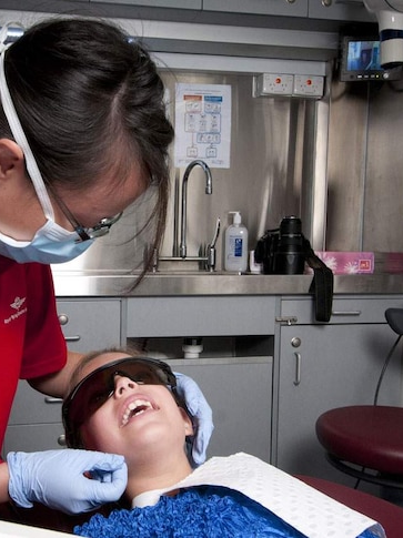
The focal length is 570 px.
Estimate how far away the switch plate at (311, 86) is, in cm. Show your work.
Endpoints: (293, 86), (324, 86)
True size ≈ 14.9 cm
Size in pixels = 324 - 293 = 31 px
Distance = focal length · true size / size in pixels = 570 · 14.9 / 31 = 274.0 cm
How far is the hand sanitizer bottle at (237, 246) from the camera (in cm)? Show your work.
Endpoints: (236, 211), (235, 273)
True size ≈ 28.7 cm
Size in pixels = √((236 - 235)² + (273 - 211)²) = 62 px
Distance = focal length · true size / size in pixels = 570 · 28.7 / 62 = 263.9 cm
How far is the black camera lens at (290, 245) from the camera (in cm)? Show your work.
Endpoints: (290, 215), (290, 274)
True size ≈ 24.8 cm
Size in pixels = 274 - 215 = 59 px
Distance = focal length · true size / size in pixels = 570 · 24.8 / 59 = 239.6 cm
